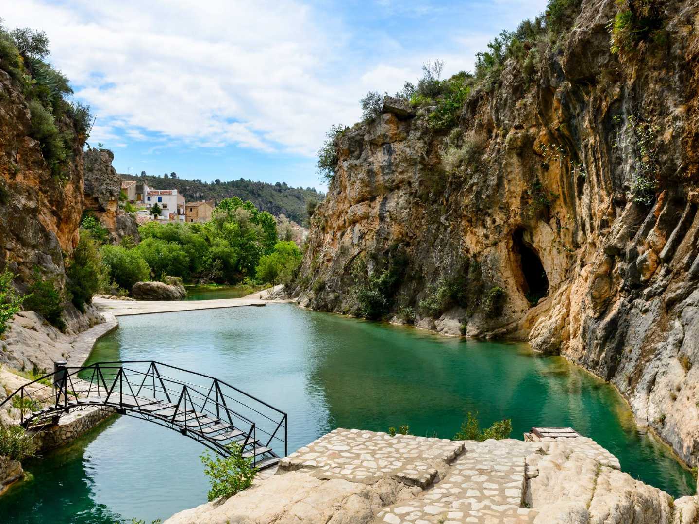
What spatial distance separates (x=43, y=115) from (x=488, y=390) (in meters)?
21.9

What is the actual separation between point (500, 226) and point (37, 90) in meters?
23.4

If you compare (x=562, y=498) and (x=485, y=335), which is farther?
(x=485, y=335)

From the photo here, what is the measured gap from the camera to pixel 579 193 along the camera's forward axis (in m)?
23.4

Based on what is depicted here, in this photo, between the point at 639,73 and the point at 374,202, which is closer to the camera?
the point at 639,73

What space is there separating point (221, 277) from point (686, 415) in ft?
206

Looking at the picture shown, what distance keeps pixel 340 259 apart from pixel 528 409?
90.4 feet

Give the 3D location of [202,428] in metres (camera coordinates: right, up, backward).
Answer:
(-2.81, -3.18, -10.51)

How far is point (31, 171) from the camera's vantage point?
23.7 m

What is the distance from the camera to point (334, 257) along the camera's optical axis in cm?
4259

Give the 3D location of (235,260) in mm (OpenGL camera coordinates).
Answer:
(-14663, 156, -70920)

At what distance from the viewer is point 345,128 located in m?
44.5

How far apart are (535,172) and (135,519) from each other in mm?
23168

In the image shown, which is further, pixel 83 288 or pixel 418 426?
pixel 83 288

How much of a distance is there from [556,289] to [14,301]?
21.5m

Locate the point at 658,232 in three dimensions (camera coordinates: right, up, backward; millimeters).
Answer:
(8557, 814, -15953)

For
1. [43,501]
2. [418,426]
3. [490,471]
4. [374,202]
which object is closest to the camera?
[490,471]

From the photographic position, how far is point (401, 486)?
285 inches

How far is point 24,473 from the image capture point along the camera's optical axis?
1032 centimetres

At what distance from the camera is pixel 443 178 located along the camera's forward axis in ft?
115

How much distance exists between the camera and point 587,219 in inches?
879

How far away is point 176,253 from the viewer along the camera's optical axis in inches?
2490

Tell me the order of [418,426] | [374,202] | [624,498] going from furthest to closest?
[374,202], [418,426], [624,498]
